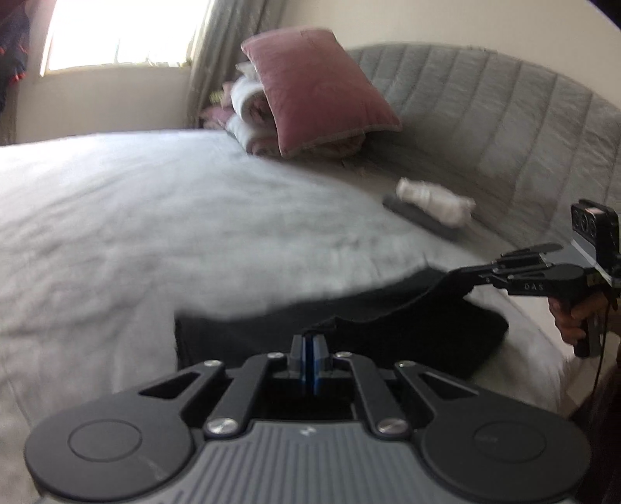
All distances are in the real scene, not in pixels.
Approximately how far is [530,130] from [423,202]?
51.3cm

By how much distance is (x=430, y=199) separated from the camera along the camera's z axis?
0.591m

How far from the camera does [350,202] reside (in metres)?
0.665

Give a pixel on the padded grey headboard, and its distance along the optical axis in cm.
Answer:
(505, 124), 67.8 cm

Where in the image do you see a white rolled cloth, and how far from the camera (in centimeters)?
(435, 202), 58.6 centimeters

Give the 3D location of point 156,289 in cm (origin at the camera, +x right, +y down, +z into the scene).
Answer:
(-15.7, 1.7, 27.3)

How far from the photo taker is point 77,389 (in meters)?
0.151

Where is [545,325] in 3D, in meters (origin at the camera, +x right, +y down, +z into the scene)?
(0.407, 0.090, 0.367)

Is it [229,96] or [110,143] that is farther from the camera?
[229,96]

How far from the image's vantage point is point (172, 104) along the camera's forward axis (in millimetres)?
1882

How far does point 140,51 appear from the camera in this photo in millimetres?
1558

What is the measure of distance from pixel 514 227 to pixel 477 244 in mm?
188

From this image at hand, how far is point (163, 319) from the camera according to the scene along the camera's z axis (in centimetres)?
24.2

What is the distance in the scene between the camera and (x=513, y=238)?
673mm

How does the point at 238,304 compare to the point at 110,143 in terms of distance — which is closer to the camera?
the point at 238,304

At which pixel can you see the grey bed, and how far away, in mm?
(175, 217), 421 mm

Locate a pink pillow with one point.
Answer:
(318, 89)

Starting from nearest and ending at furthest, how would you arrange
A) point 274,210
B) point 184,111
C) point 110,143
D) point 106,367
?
1. point 106,367
2. point 274,210
3. point 110,143
4. point 184,111

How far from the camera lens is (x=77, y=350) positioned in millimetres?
178

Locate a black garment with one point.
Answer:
(408, 322)

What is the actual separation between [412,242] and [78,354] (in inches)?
21.90

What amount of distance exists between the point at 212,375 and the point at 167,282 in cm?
23.8
